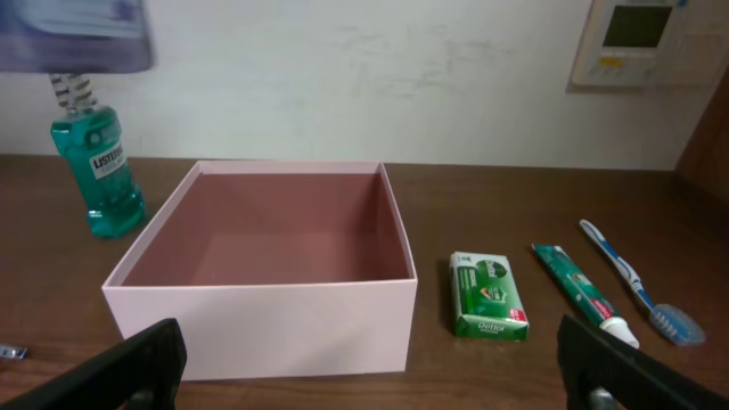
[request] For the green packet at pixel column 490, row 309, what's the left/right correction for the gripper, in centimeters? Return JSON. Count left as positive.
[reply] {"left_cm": -10.5}
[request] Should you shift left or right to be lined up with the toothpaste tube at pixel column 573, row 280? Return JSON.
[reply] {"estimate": "right"}
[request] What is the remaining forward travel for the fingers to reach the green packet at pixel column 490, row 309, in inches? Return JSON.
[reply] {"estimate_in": 6.6}
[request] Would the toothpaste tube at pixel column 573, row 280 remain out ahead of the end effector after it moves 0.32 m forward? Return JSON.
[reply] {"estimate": false}
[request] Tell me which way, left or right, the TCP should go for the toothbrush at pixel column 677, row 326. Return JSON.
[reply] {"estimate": "right"}
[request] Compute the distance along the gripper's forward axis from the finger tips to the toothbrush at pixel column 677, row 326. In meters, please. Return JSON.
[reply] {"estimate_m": 0.169}
